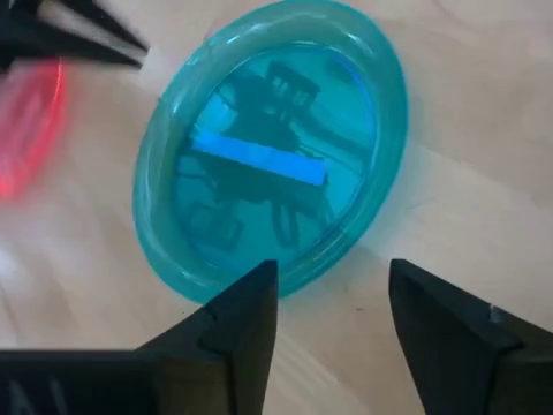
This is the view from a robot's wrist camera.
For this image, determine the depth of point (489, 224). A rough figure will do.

0.13 meters.

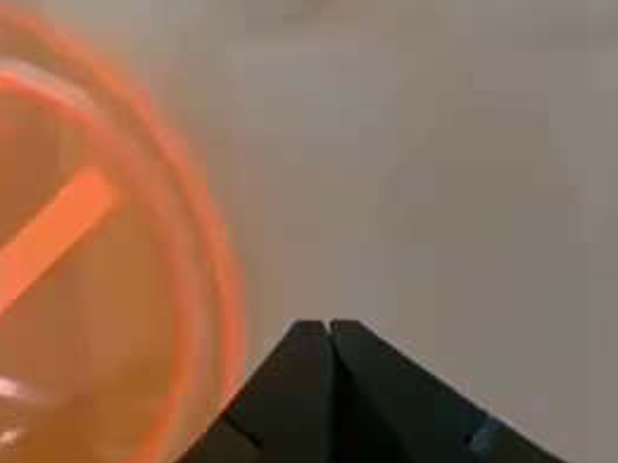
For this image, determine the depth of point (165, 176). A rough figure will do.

0.18 meters.

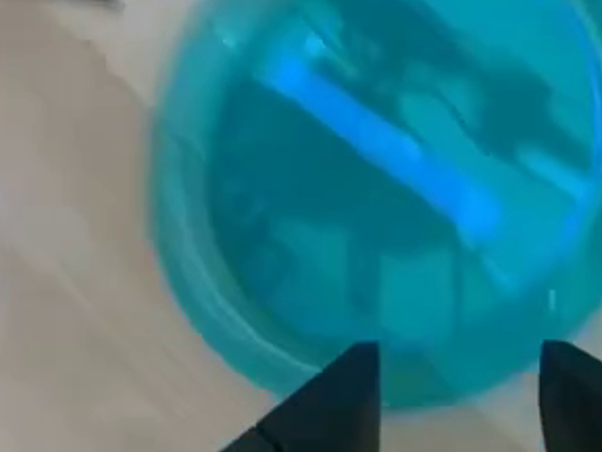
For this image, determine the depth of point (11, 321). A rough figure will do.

0.27 meters.

